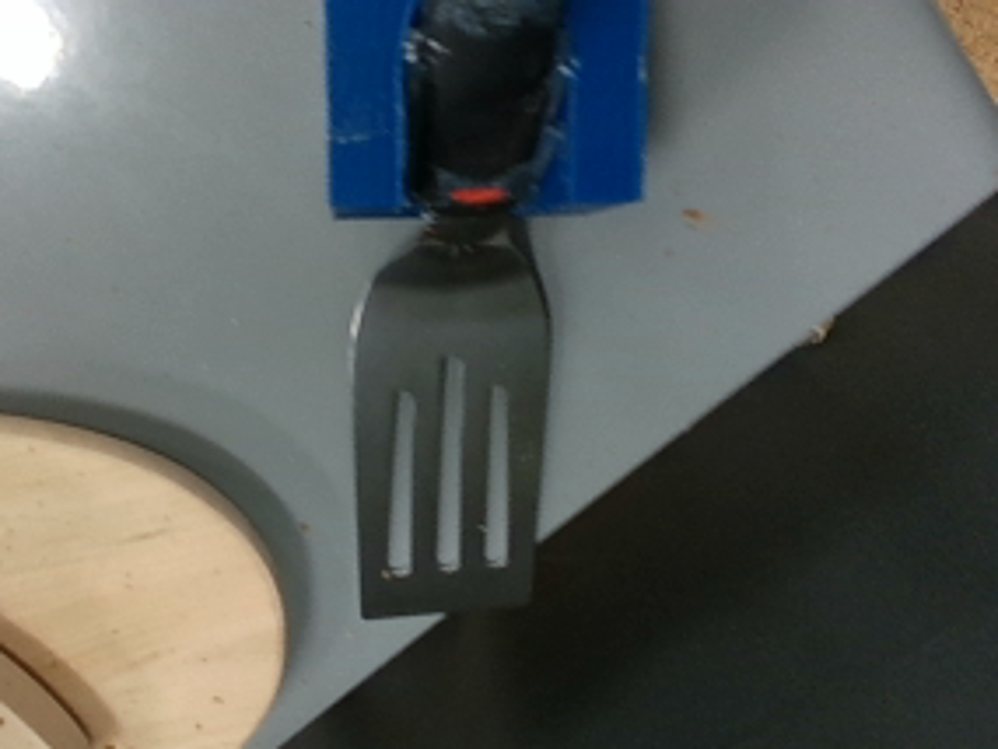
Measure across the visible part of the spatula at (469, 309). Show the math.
Real span ≈ 3.9 cm
Edges: (363, 305), (548, 313)
Apparent span = √((548 - 363)² + (313 - 305)²) = 185 px
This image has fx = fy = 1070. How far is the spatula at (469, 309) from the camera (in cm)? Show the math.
Distance = focal length × real span / apparent span = 1070 × 3.9 / 185 = 22.6 cm
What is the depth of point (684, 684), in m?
0.40
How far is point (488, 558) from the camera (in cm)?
25.4
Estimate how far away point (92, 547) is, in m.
0.22
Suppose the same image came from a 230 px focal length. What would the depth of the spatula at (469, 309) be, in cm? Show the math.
Distance = focal length × real span / apparent span = 230 × 3.9 / 185 = 4.8 cm
